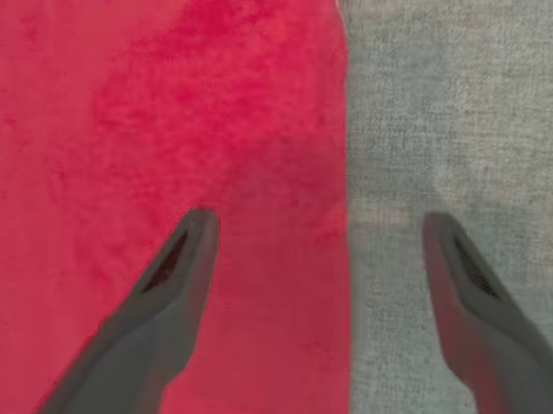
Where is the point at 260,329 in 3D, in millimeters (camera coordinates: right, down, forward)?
(-5, 37, 157)

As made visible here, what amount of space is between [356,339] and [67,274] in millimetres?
92

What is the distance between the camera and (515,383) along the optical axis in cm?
6.9

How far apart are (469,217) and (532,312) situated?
0.03 m

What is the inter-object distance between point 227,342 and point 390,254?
56 mm

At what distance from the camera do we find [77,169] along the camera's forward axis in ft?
0.53

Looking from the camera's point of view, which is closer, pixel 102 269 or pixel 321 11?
pixel 321 11

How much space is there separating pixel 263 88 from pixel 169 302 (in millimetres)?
84

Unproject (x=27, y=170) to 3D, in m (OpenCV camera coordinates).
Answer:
(-0.079, -0.012, 0.165)

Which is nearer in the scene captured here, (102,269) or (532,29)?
(532,29)

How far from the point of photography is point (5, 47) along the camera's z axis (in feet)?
0.53

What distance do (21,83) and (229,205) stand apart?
0.253ft

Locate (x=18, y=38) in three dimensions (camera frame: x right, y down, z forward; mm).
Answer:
(-81, -53, 160)

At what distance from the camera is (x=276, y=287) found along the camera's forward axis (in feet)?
0.51

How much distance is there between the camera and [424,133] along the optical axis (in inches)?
5.56

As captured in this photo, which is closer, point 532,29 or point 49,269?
point 532,29

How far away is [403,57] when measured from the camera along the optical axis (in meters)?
0.14

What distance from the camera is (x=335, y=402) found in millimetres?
156

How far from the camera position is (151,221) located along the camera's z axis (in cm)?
15.8

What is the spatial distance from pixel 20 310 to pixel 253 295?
0.255 feet

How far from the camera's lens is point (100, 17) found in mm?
154
